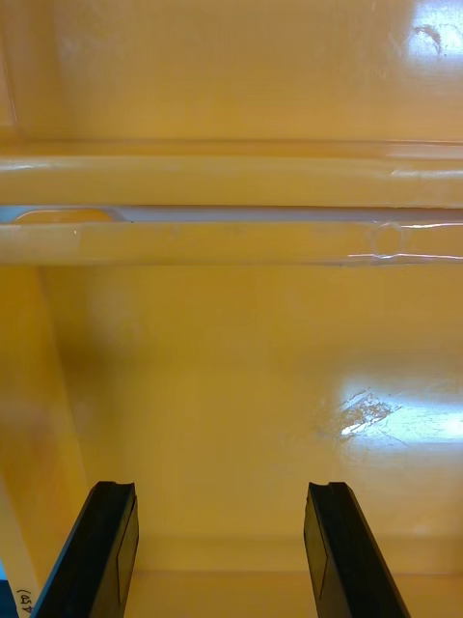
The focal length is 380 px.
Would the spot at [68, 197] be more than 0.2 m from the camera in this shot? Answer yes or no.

no

